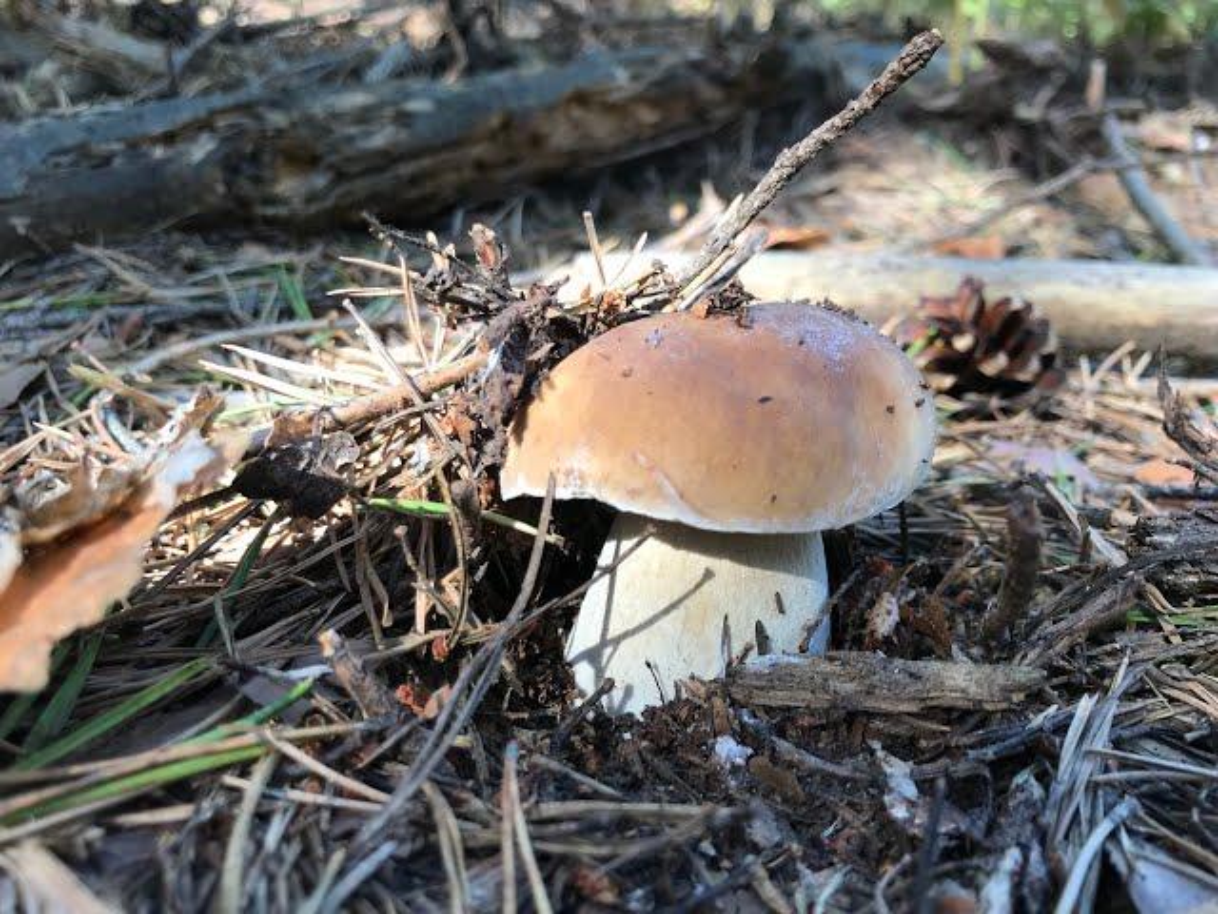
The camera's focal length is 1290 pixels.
the thin twig located at [811, 151] distance to camera - 0.26 meters
excess range of the pine cone located at [981, 345] relative to the white mushroom stem located at [693, 606] - 0.14 meters
camera depth of the spot at pixel [202, 625] - 0.26 meters
depth reading for the mushroom located at [718, 478] - 0.23 meters
